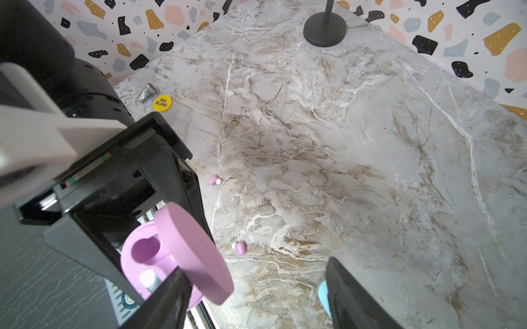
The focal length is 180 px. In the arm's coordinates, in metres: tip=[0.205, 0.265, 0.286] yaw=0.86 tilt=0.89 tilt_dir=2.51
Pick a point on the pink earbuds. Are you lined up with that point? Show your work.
Pink earbuds: at (213, 180)
Going straight down, the gripper lands at: (275, 256)
Error right in the picture ≈ -0.127 m
Error up in the picture ≈ 0.136 m
Picture right, in the arm's axes = (cos(yaw), sin(yaw)) = (cos(0.86), sin(0.86)) = (0.652, 0.758)
Picture up, in the arm's axes = (-sin(yaw), cos(yaw)) = (-0.758, 0.652)
Move = error right * picture right + error up * picture up = -0.127 * (0.652, 0.758) + 0.136 * (-0.758, 0.652) = (-0.186, -0.008) m
New position = tip + move = (0.205, 0.265) + (-0.186, -0.008) = (0.019, 0.257) m
Length of the move = sqrt((-0.186)^2 + (-0.008)^2) = 0.186 m
Lined up (within 0.02 m)? 0.186 >= 0.02, so no
